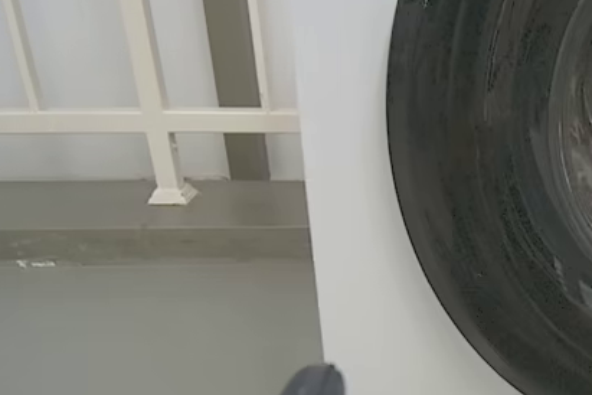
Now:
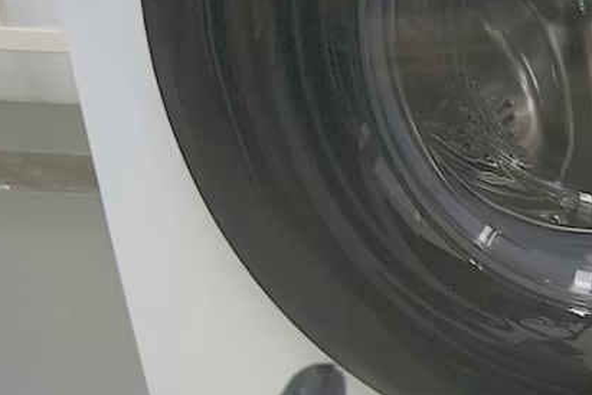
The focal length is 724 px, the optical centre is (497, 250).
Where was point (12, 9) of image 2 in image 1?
[47, 94]
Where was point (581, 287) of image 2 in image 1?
out of view
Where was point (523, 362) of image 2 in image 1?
out of view
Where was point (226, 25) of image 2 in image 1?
[456, 117]
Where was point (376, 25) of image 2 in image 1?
[553, 107]
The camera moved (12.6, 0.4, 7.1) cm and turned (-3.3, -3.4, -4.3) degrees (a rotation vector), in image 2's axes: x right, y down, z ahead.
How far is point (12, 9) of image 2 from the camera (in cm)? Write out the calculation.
In image 1: (47, 94)
Lens distortion: too large to triangulate
Depth by eye ≈ 109.6 cm
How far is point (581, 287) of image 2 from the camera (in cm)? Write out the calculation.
In image 1: out of view, so can't triangulate
Depth by eye ≈ 43.2 cm
